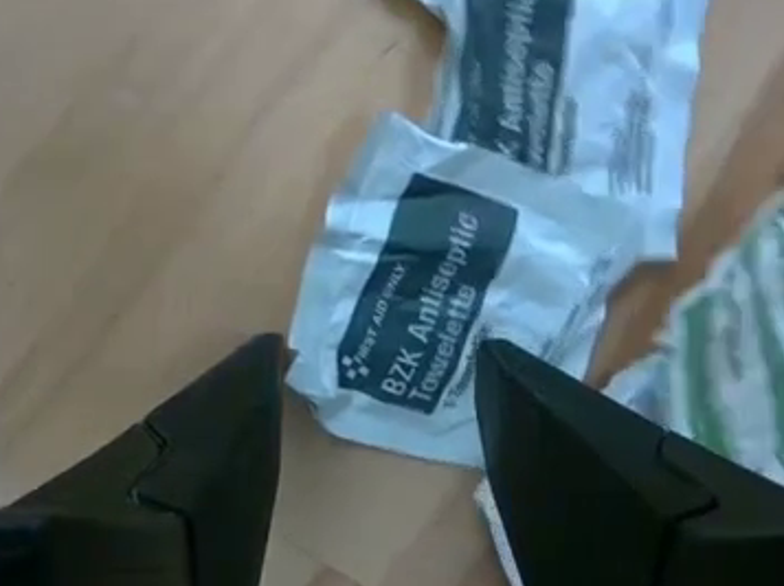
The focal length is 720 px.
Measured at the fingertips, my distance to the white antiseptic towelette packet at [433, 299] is 1.5 cm.
